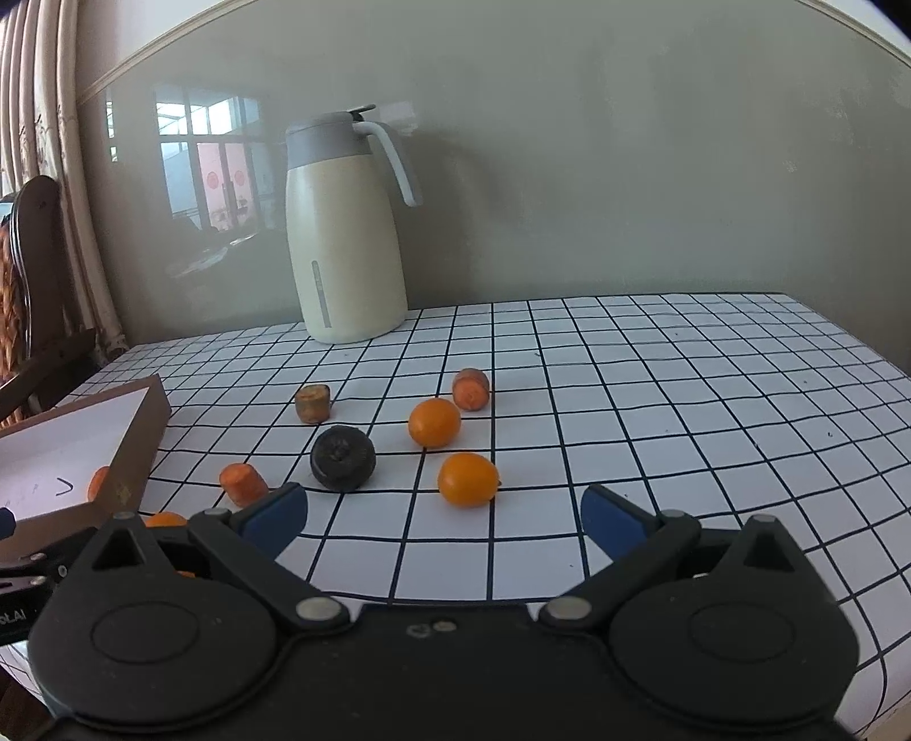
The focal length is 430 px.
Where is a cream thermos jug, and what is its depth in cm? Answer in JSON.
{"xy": [343, 240], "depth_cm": 43.6}
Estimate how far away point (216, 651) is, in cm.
4.2
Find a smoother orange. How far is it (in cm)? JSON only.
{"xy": [169, 516], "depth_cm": 18.8}
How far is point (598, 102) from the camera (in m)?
0.442
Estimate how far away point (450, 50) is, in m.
0.429
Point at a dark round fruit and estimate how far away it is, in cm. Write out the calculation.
Position in the image: (343, 456)
Edge pixels: (322, 483), (363, 432)
Apparent span = sqrt((363 - 322)**2 + (483 - 432)**2) = 65 px
Physical span ~ 4.2 cm
Distance from the camera = focal length * physical span / apparent span = 430 * 4.2 / 65 = 27.8 cm
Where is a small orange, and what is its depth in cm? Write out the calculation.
Position in the image: (470, 479)
Edge pixels: (437, 479), (498, 479)
Apparent span = 498 - 437 = 61 px
Physical span ~ 3.4 cm
Distance from the camera = focal length * physical span / apparent span = 430 * 3.4 / 61 = 24.0 cm
